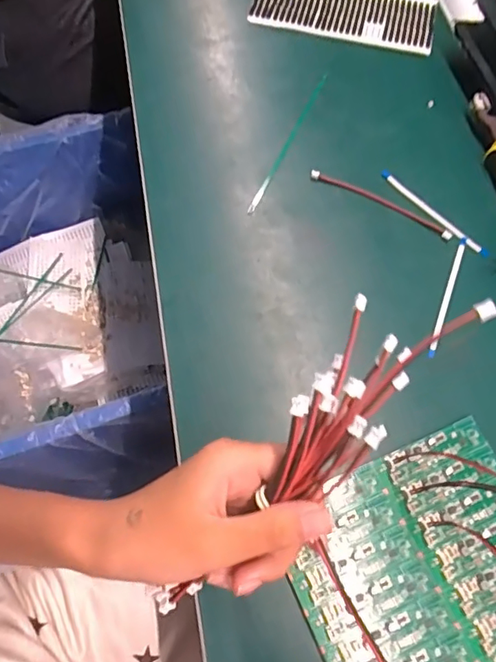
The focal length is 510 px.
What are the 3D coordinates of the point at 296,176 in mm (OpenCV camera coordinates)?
(43, -138, 464)

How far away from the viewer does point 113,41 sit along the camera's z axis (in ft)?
2.756

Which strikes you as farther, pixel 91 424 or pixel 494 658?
pixel 91 424

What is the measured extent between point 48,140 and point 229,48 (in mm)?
269

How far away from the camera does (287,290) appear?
41.8 cm

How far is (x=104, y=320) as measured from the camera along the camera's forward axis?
0.742 metres

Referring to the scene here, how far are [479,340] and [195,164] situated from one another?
281mm

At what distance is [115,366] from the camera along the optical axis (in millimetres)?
697

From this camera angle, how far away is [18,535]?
25.5 cm

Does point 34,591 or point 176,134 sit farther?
point 176,134

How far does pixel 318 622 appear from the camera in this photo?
0.314m

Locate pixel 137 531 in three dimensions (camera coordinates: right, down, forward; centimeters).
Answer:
(-4.9, 8.8, 22.1)

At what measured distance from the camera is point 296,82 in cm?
51.8

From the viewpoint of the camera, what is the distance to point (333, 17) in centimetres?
55.3

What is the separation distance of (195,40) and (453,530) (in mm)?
507

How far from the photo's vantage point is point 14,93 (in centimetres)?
80.4

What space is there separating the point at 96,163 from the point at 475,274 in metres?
0.513

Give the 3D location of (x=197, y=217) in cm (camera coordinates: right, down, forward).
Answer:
(-4.4, -9.6, 43.6)

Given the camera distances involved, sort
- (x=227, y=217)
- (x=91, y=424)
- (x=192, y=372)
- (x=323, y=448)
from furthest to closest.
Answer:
(x=91, y=424) → (x=227, y=217) → (x=192, y=372) → (x=323, y=448)

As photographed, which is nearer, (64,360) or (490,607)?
(490,607)

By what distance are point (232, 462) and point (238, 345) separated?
18.1 cm

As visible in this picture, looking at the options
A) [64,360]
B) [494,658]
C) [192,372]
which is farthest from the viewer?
[64,360]

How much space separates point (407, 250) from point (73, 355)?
0.462m
